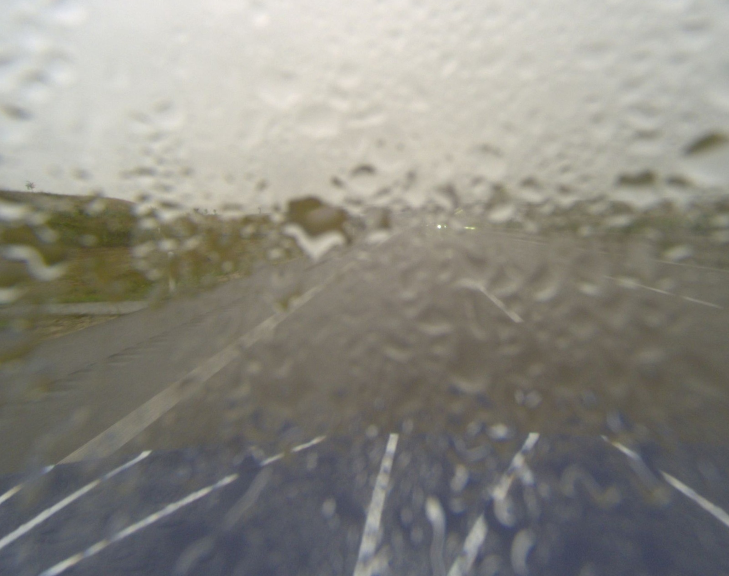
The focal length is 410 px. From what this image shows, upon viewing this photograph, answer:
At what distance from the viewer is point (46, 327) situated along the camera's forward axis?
7.92 meters

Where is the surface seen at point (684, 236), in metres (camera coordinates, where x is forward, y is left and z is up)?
(14.68, -12.17, 1.92)

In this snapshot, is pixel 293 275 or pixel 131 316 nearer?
pixel 131 316

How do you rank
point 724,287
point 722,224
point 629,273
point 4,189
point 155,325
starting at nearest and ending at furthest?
1. point 155,325
2. point 724,287
3. point 629,273
4. point 722,224
5. point 4,189

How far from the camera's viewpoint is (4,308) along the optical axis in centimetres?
1006

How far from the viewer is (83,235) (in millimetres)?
28916

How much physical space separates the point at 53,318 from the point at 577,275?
12.3m

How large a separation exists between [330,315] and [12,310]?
729cm

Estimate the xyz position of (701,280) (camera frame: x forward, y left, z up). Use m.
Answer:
(10.06, -8.70, 0.19)

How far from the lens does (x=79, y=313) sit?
903 centimetres

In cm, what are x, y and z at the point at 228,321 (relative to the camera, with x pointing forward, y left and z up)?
(774, 237, -55)

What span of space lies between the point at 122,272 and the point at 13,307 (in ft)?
19.4

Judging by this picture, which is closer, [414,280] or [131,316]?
[131,316]

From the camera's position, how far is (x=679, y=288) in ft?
29.3

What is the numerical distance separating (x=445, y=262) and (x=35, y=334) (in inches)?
499

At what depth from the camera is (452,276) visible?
12.2 m

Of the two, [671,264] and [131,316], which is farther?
[671,264]

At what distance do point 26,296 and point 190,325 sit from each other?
679 cm

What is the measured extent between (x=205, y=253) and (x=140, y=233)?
1213 cm

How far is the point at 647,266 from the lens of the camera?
43.4ft

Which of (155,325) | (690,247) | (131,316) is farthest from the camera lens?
(690,247)

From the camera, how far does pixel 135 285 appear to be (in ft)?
47.8

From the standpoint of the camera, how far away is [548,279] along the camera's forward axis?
429 inches
